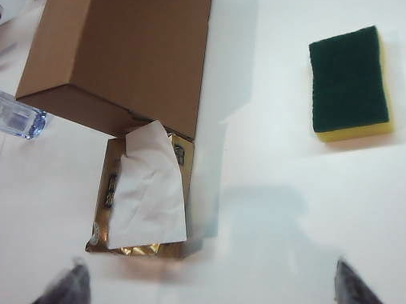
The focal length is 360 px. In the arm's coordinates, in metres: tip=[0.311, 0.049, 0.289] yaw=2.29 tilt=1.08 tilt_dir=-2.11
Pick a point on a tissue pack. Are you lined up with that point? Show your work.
Tissue pack: pixel (144, 196)
Where the gripper would land, going straight down: (395, 293)
Offset right in the image ≈ -0.231 m
Offset up in the image ≈ 0.088 m
Image right, in the arm's axes = (cos(yaw), sin(yaw)) = (cos(2.29), sin(2.29)) = (-0.659, 0.752)
Image up, in the arm's axes = (-sin(yaw), cos(yaw)) = (-0.752, -0.659)
Move = offset right × image right + offset up × image up = -0.231 × (-0.659, 0.752) + 0.088 × (-0.752, -0.659) = (0.086, -0.232) m
Target = tip + move = (0.311, 0.049) + (0.086, -0.232) = (0.397, -0.183) m
Distance to move = √(0.086² + (-0.232)²) = 0.247 m
Lined up (within 0.02 m)? 0.247 ≥ 0.02, so no
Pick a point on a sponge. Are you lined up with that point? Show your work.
Sponge: pixel (348, 80)
Where the gripper would land, going straight down: (395, 293)
Offset right in the image ≈ -0.009 m
Offset up in the image ≈ 0.185 m
Image right, in the arm's axes = (cos(yaw), sin(yaw)) = (cos(2.29), sin(2.29)) = (-0.659, 0.752)
Image up, in the arm's axes = (-sin(yaw), cos(yaw)) = (-0.752, -0.659)
Move = offset right × image right + offset up × image up = -0.009 × (-0.659, 0.752) + 0.185 × (-0.752, -0.659) = (-0.133, -0.129) m
Target = tip + move = (0.311, 0.049) + (-0.133, -0.129) = (0.178, -0.080) m
Distance to move = √((-0.133)² + (-0.129)²) = 0.185 m
Lined up (within 0.02 m)? 0.185 ≥ 0.02, so no
